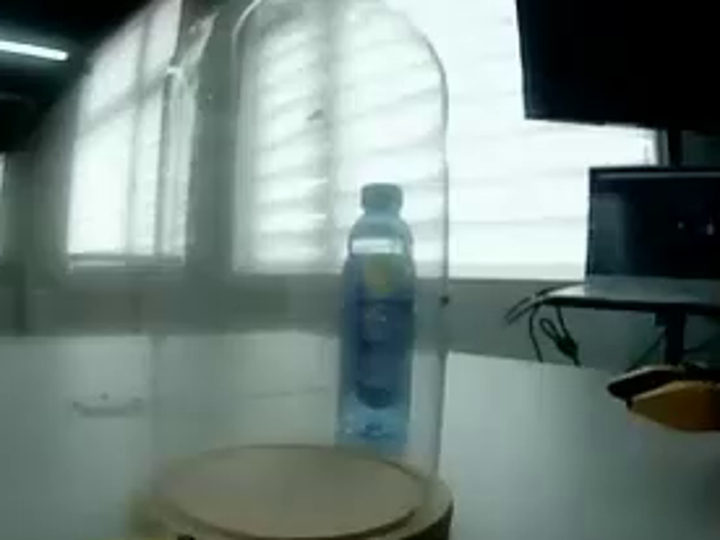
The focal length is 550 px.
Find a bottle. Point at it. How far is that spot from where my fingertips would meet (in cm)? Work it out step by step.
Where the fingertips would meet: pixel (294, 523), depth ≈ 12.4 cm
Bottle: pixel (376, 335), depth ≈ 26.0 cm
Forward = object depth − fingertip depth = 26.0 − 12.4 = 13.6 cm
Right of the fingertips ≈ 3.6 cm
Down from the fingertips ≈ -3.9 cm
Total distance = √(forward² + right² + down²) = √(13.6² + 3.6² + (-3.9)²) = 14.6 cm
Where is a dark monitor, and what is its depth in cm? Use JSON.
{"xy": [632, 40], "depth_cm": 82.5}
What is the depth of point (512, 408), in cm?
57.5
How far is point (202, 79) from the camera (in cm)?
25.4
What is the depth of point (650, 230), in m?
0.945
